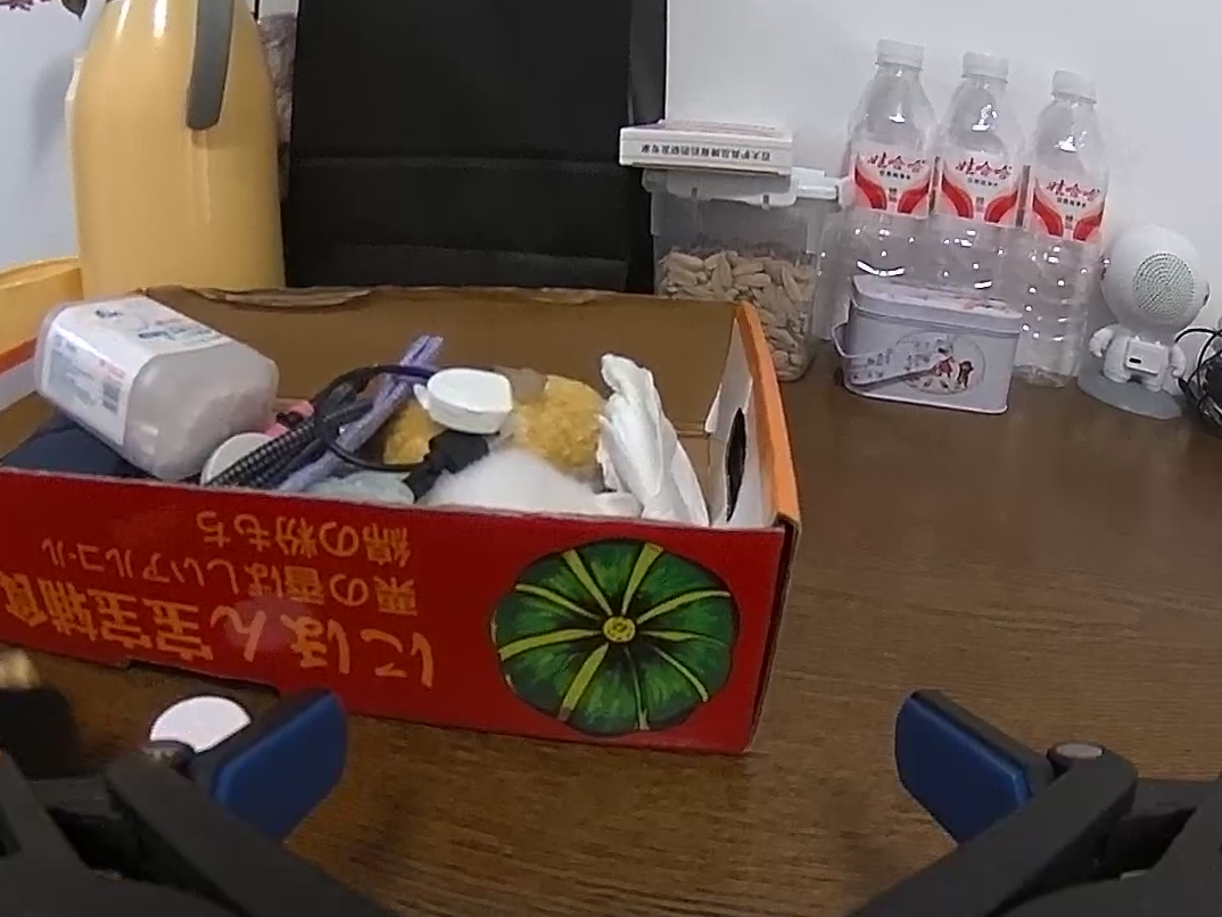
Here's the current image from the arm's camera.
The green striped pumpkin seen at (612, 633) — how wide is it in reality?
5.9 centimetres
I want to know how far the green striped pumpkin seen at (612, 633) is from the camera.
20.1 centimetres
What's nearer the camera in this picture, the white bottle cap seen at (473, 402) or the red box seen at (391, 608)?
the red box
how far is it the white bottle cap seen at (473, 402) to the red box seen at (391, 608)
7.9 centimetres
